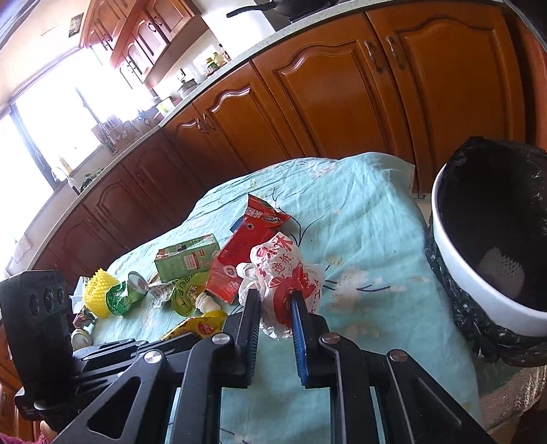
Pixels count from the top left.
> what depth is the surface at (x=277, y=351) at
15.3 centimetres
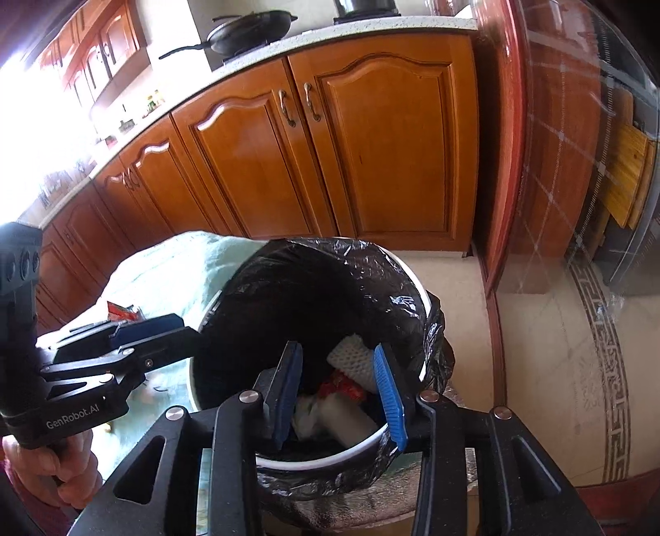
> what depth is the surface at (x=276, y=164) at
69.1 centimetres
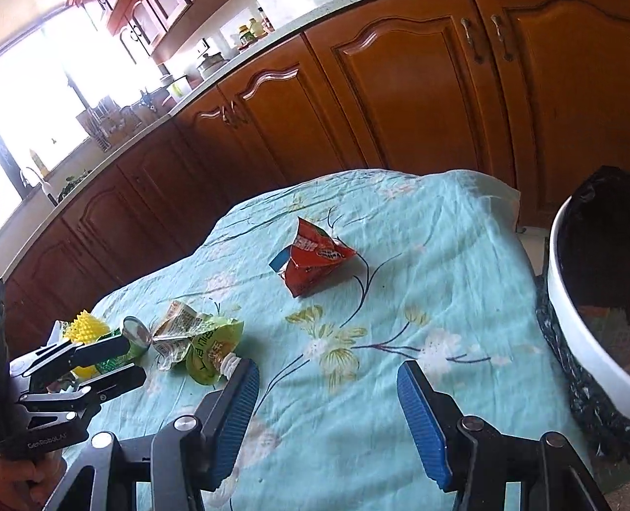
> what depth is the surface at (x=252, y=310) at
28.0 centimetres
